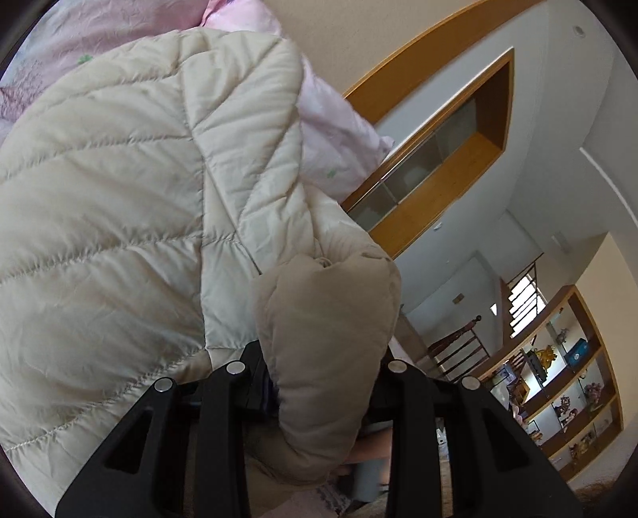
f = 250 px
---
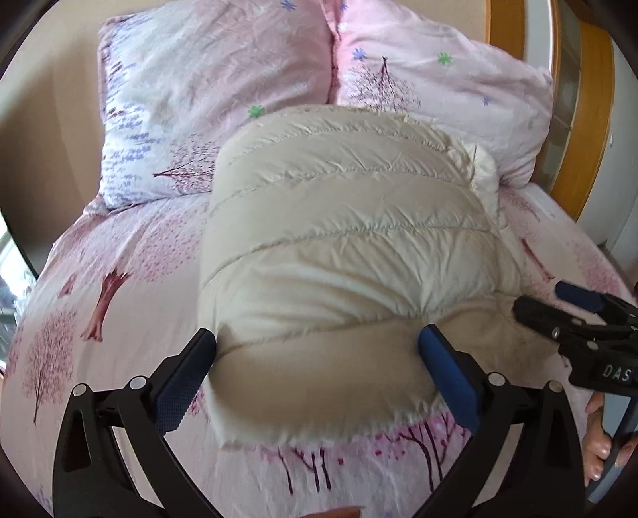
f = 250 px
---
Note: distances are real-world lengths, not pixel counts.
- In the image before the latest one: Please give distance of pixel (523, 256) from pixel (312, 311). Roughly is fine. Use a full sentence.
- The 3D distance between pixel (523, 256) and pixel (312, 311) comes to 3339 mm.
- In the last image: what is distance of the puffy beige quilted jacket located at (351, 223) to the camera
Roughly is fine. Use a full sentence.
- The camera is separated from the puffy beige quilted jacket located at (351, 223) by 117 mm.
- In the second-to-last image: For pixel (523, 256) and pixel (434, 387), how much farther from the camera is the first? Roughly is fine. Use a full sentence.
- From the viewpoint, pixel (523, 256) is farther than pixel (434, 387) by approximately 2160 mm.
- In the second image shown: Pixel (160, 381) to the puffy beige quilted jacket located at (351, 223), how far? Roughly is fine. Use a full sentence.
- Measured point to point, pixel (160, 381) and the puffy beige quilted jacket located at (351, 223) are 105 mm apart.
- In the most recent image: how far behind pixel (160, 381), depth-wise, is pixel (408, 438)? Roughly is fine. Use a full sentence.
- Depth-wise, pixel (408, 438) exceeds pixel (160, 381) by 50 mm.
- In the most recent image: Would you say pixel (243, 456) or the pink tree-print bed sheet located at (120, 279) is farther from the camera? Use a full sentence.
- Between pixel (243, 456) and the pink tree-print bed sheet located at (120, 279), the one lying at greater depth is the pink tree-print bed sheet located at (120, 279).
